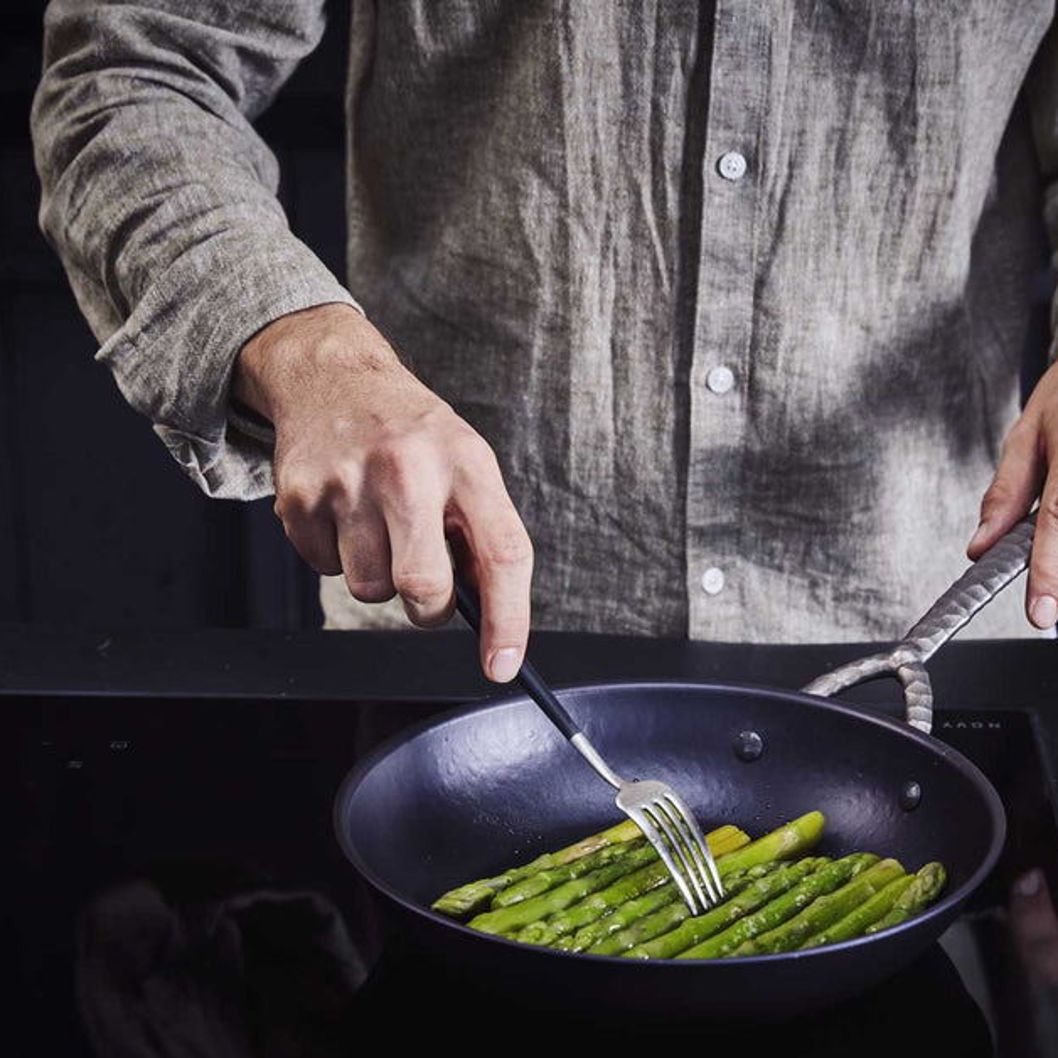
Input: Give me the range from the camera to the green asparagus seen at x=622, y=892. Answer in a sentence.
Output: From where the picture was taken, the green asparagus seen at x=622, y=892 is about 1.116 meters away.
